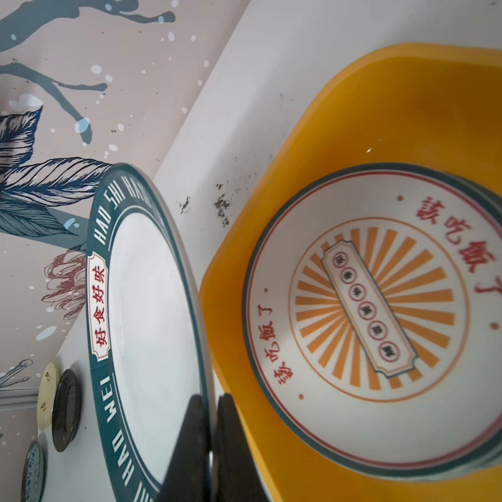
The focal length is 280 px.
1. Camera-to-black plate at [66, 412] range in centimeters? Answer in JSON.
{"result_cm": 63.0}
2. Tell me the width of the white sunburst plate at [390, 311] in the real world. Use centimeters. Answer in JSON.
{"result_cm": 16.6}
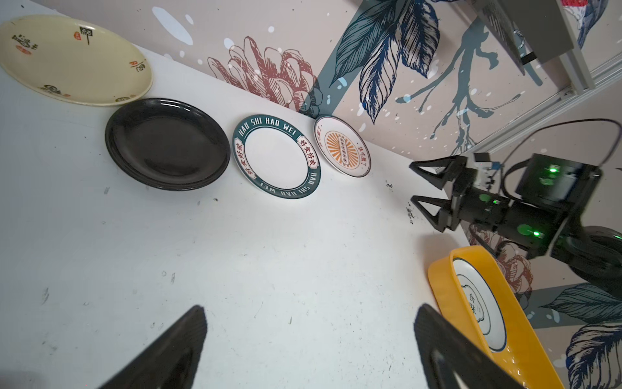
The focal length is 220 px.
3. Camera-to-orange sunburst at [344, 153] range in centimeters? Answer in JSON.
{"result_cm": 55.4}
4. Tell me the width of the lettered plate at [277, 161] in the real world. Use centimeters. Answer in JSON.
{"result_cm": 17.8}
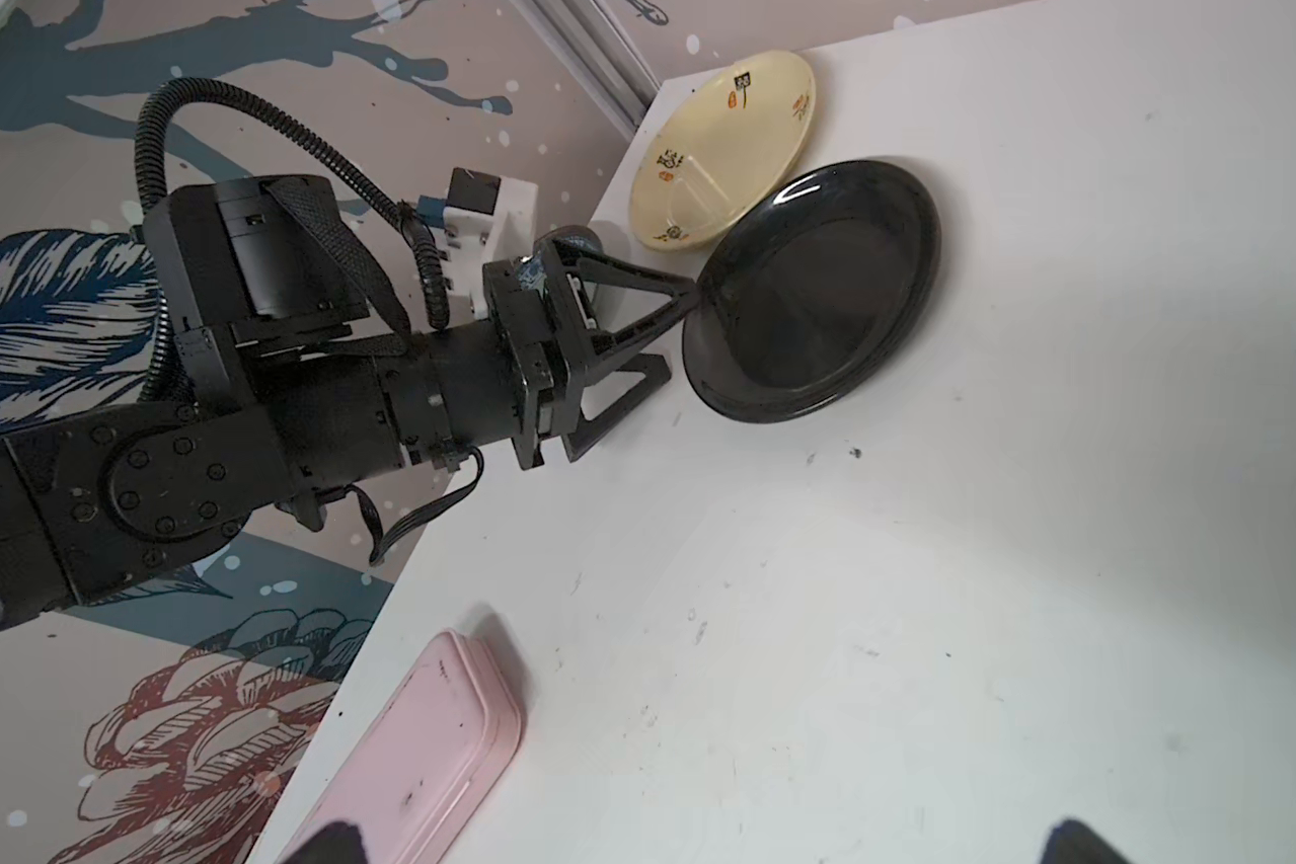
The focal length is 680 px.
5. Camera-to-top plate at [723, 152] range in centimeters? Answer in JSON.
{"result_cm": 48.4}
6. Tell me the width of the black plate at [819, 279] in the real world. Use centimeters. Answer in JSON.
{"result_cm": 14.9}
